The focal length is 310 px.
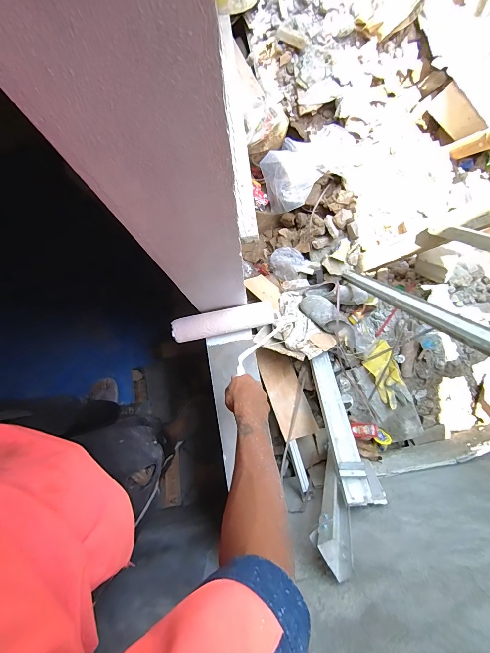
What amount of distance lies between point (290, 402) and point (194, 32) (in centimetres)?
122.9

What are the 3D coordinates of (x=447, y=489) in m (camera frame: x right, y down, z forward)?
(0.632, 0.504, 0.978)

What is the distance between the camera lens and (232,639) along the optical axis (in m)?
0.186

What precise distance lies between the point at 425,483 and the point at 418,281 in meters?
0.763

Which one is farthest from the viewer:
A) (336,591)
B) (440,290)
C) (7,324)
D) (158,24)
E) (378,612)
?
(7,324)

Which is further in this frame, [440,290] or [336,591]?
[440,290]

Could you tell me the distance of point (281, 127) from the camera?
1.342 metres

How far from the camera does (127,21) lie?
131 mm

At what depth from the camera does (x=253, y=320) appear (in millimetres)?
716

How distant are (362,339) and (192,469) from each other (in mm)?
865

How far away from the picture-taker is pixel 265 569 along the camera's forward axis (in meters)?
0.225

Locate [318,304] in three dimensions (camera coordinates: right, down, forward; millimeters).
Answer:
(313, -98, 1303)

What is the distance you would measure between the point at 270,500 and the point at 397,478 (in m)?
0.986

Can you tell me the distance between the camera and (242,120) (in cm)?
116.6

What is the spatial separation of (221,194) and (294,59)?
155.9 cm

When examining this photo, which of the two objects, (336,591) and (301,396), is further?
(301,396)

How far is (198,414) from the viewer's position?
128.1 cm

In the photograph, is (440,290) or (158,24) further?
(440,290)

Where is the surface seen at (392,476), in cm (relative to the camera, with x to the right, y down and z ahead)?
(52.8, 53.3, 111.9)

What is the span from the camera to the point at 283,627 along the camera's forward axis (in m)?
0.200

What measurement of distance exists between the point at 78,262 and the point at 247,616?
2063 mm

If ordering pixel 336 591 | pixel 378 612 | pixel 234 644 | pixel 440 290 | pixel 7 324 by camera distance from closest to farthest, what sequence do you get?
pixel 234 644 → pixel 378 612 → pixel 336 591 → pixel 440 290 → pixel 7 324

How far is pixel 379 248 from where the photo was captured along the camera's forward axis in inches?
53.45
